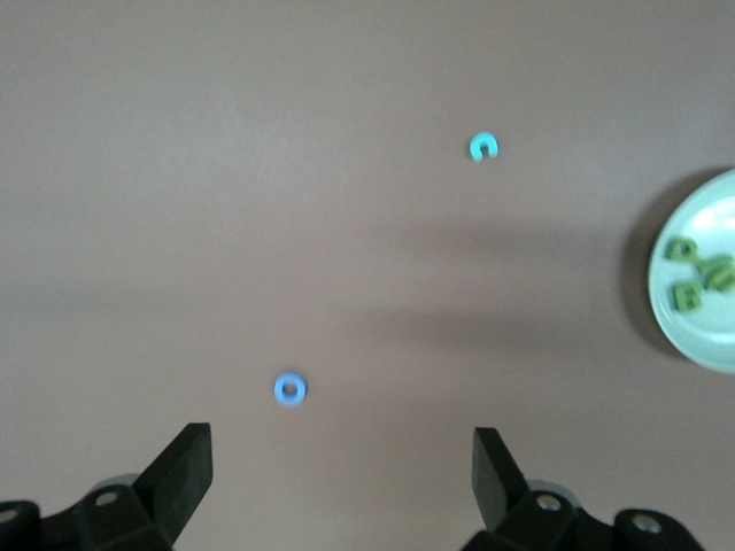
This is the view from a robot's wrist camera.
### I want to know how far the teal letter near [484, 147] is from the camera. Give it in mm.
Somewhere near 423 mm.

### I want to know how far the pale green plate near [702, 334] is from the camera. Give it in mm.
Somewhere near 442 mm.

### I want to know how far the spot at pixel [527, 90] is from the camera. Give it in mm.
Somewhere near 412 mm.

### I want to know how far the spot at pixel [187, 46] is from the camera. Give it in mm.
Somewhere near 410 mm.

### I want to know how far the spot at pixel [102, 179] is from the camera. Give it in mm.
Somewhere near 433 mm.

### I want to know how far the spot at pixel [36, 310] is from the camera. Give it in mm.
Somewhere near 459 mm.

